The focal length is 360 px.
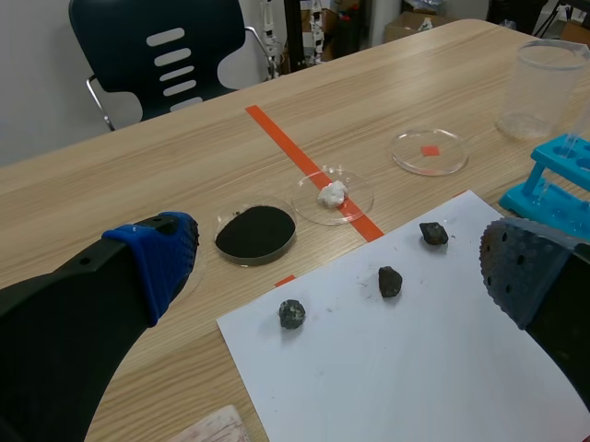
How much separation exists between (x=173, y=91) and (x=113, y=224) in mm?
860

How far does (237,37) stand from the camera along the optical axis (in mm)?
1088

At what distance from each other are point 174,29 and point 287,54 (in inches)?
44.64

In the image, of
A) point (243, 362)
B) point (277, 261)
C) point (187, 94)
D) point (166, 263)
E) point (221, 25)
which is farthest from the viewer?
point (187, 94)

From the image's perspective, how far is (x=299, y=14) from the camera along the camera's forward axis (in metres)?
1.876

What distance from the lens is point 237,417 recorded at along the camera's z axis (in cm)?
24.9

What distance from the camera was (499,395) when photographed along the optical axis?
254mm

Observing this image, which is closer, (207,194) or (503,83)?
(207,194)

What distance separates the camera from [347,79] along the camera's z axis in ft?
1.959

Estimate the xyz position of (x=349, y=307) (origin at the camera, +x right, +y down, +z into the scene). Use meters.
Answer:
(0.044, 0.068, 0.312)

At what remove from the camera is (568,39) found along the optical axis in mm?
886

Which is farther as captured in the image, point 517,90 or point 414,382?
point 517,90

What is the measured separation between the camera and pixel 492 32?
0.683 metres

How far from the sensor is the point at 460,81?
566mm

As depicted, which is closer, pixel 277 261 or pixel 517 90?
pixel 277 261

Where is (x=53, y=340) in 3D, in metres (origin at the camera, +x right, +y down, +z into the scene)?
(-0.045, 0.021, 0.066)

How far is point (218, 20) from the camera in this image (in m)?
1.031

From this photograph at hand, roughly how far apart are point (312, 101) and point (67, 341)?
1.762 feet

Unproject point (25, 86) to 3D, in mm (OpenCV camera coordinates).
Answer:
(-803, -417, 1055)

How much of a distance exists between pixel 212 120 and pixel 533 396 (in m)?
0.499

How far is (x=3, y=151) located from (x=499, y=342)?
4.573ft

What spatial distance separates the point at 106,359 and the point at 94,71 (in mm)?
1058

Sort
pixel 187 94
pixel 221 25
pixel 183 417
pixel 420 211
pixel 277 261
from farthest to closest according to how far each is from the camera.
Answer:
pixel 187 94
pixel 221 25
pixel 420 211
pixel 277 261
pixel 183 417
